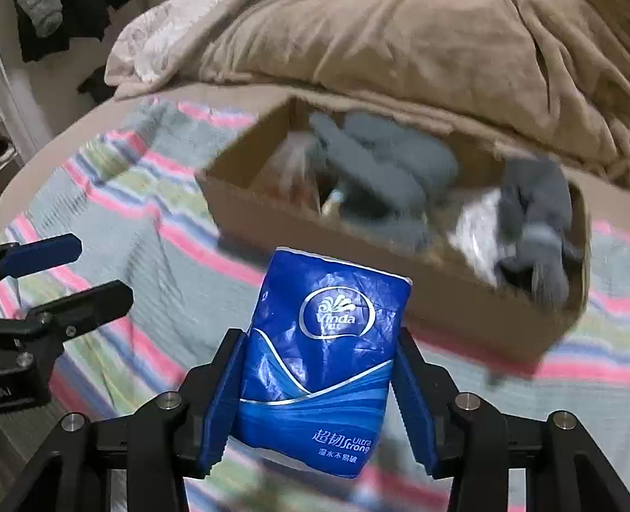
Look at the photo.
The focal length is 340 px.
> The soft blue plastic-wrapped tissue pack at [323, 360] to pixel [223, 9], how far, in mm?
645 mm
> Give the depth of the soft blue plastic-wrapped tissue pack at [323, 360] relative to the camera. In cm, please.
10.7 cm
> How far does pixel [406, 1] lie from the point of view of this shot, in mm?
363 mm
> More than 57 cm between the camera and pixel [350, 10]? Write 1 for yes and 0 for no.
0
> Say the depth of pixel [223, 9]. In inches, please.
19.4 in
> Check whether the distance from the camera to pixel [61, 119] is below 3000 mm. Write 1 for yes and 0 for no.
1
